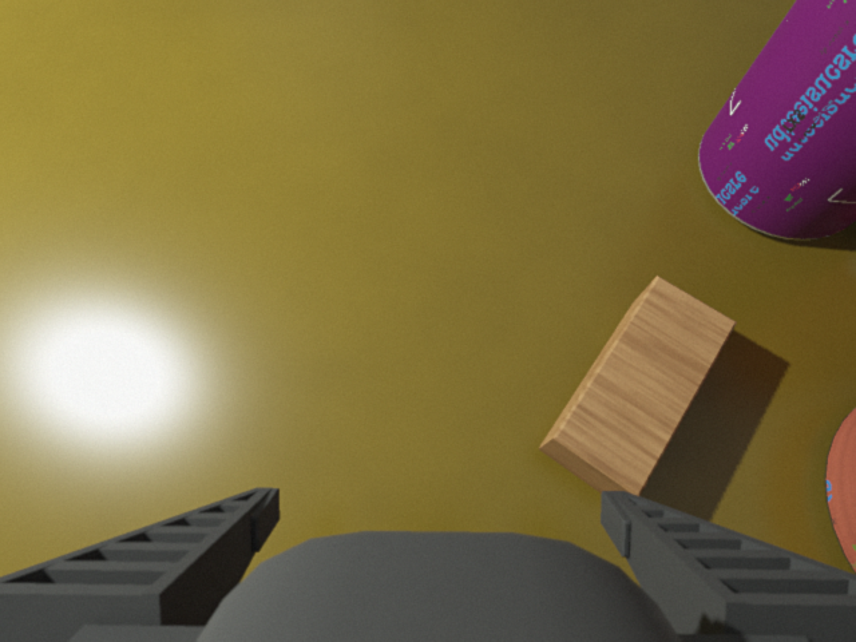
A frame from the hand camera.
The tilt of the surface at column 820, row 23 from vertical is 0 degrees.
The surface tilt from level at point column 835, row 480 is 90 degrees.
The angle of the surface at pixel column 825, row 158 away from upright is 0 degrees.
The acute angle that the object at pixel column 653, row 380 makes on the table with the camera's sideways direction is 54 degrees.
